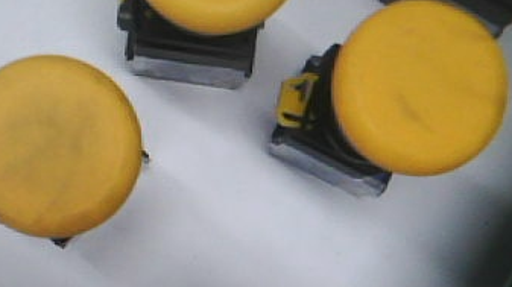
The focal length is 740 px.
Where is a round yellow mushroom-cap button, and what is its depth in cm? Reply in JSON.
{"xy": [50, 146], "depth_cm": 15.4}
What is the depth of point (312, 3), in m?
0.234
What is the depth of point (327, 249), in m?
0.234
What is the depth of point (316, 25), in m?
0.234
